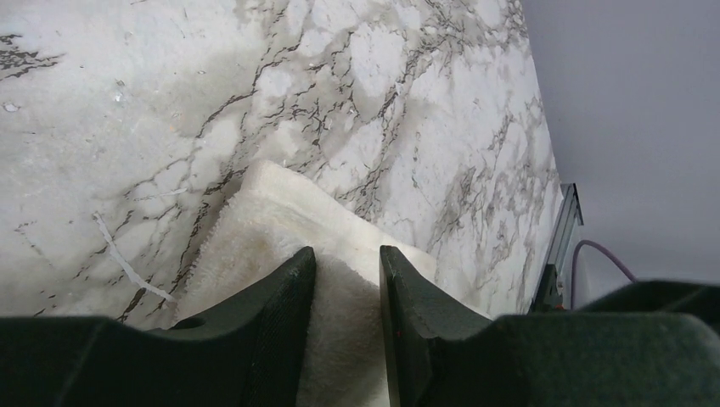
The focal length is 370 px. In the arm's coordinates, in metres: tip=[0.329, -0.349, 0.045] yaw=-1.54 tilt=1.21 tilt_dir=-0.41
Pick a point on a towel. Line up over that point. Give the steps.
Towel: at (281, 216)
Spot straight below the gripper: (343, 253)
Gap right in the image ≈ -0.019 m
Gap up in the image ≈ 0.015 m
Image right, in the arm's axes = (cos(yaw), sin(yaw)) = (cos(-1.54), sin(-1.54)) = (0.031, -1.000)
Image up, in the arm's axes = (-sin(yaw), cos(yaw)) = (1.000, 0.031)
Move = gap right × image right + gap up × image up = -0.019 × (0.031, -1.000) + 0.015 × (1.000, 0.031) = (0.014, 0.019) m
Goal = tip + move = (0.329, -0.349) + (0.014, 0.019) = (0.343, -0.330) m
Distance to move = √(0.014² + 0.019²) = 0.024 m
Already lined up (within 0.02 m)? 0.024 ≥ 0.02, so no
